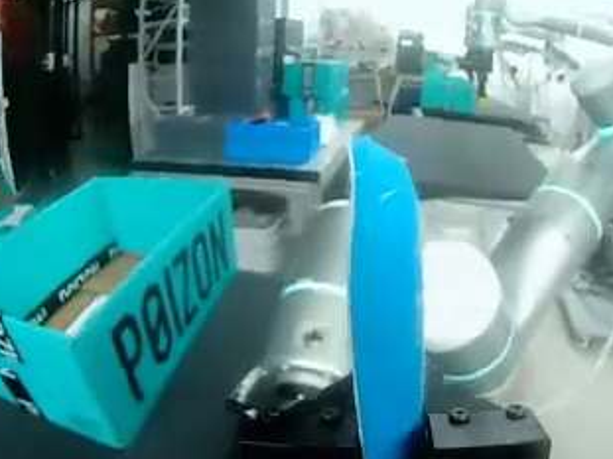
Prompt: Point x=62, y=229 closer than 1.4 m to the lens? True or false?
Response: True.

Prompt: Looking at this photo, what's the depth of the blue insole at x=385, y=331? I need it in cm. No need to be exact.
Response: Roughly 8 cm.

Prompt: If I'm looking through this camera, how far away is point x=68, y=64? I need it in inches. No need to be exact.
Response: 137 in, roughly.

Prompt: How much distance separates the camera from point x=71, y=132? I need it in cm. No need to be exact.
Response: It's roughly 361 cm from the lens.

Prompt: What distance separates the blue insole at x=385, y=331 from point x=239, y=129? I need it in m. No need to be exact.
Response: Approximately 1.45 m.

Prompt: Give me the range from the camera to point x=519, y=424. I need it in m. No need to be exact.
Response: The depth is 0.07 m.

